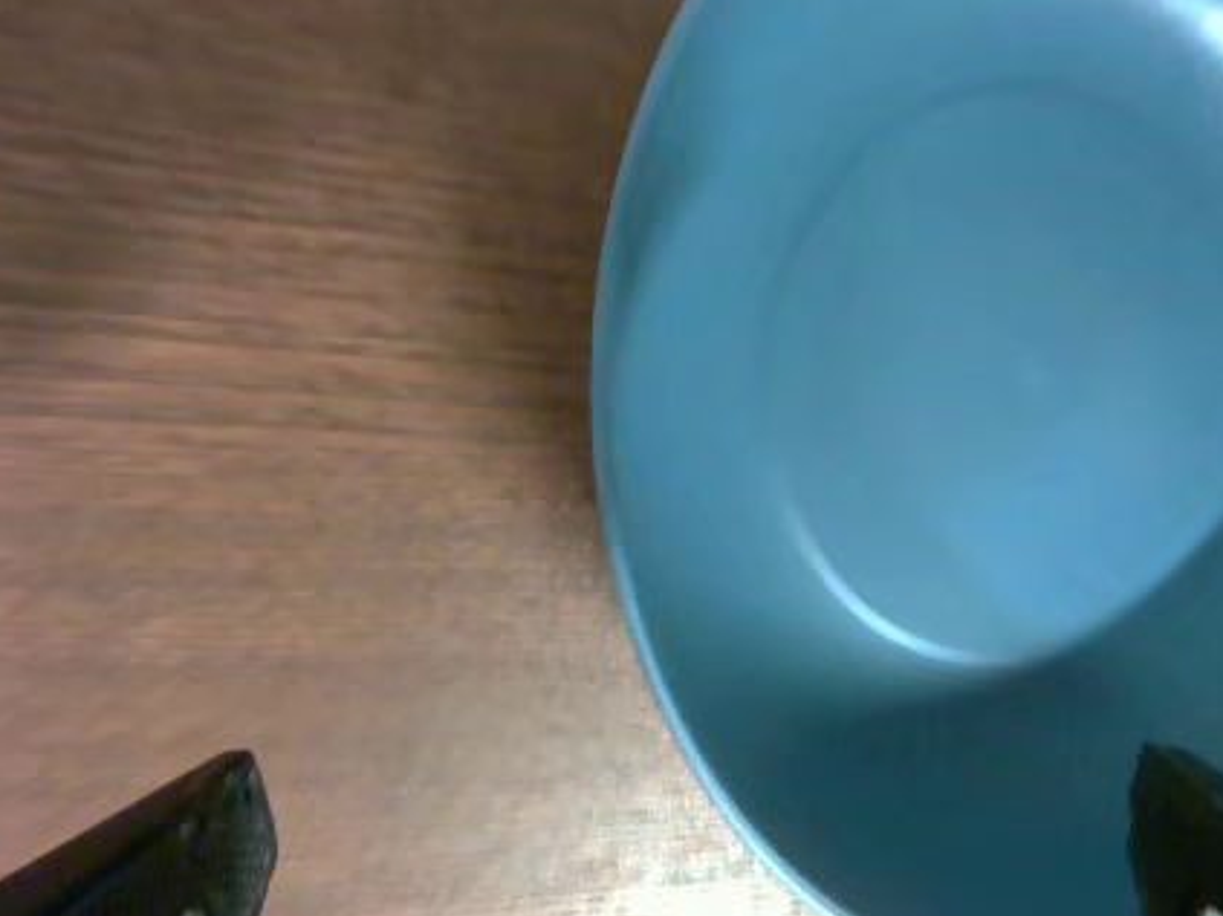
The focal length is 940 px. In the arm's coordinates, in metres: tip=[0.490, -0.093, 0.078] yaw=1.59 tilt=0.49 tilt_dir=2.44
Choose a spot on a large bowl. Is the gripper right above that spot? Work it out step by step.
Large bowl: pixel (1105, 316)
Where the gripper would land: (533, 624)
Offset right in the image ≈ 0.124 m
Offset up in the image ≈ 0.059 m
Image right, in the arm's axes = (cos(yaw), sin(yaw)) = (cos(1.59), sin(1.59)) = (-0.019, 1.000)
Image up, in the arm's axes = (-sin(yaw), cos(yaw)) = (-1.000, -0.019)
Move = offset right · image right + offset up · image up = 0.124 · (-0.019, 1.000) + 0.059 · (-1.000, -0.019) = (-0.061, 0.123) m
Target = tip + move = (0.490, -0.093) + (-0.061, 0.123) = (0.429, 0.030) m
Length of the move = √((-0.061)² + 0.123²) = 0.137 m
Lined up (within 0.02 m)? 0.137 ≥ 0.02, so no
